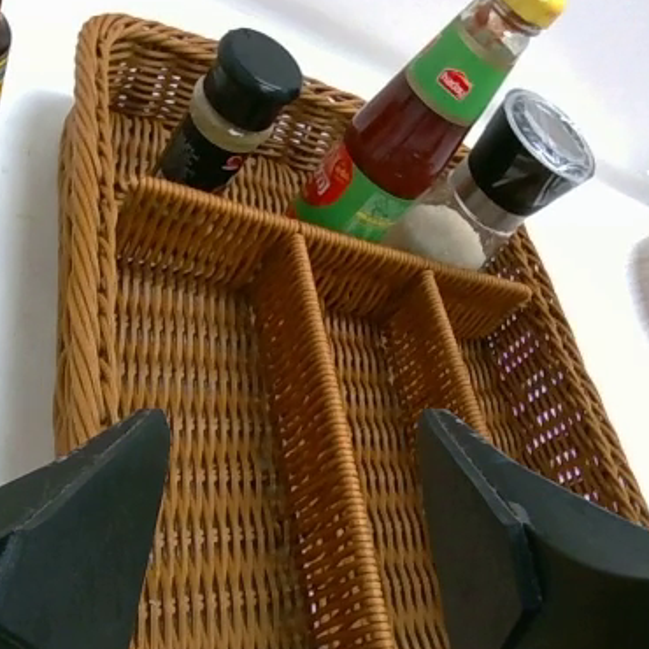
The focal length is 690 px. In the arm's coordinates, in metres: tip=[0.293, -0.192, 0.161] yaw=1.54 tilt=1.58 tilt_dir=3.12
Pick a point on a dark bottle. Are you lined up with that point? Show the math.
Dark bottle: pixel (251, 83)
Spot straight below the gripper: (86, 614)
Offset right in the picture ≈ -0.006 m (as if seen from straight overhead; perspective puts the point's pixel right of the landing spot)
Offset up in the picture ≈ 0.188 m
Picture right, in the arm's axes = (cos(yaw), sin(yaw)) = (cos(1.54), sin(1.54)) = (0.031, 1.000)
Picture up, in the arm's axes = (-sin(yaw), cos(yaw)) = (-1.000, 0.031)
Move = offset right · picture right + offset up · picture up = -0.006 · (0.031, 1.000) + 0.188 · (-1.000, 0.031) = (-0.188, 0.000) m
Goal = tip + move = (0.293, -0.192) + (-0.188, 0.000) = (0.105, -0.192) m
Length of the move = √((-0.188)² + 0.000²) = 0.188 m
Lined up (within 0.02 m)? 0.188 ≥ 0.02, so no
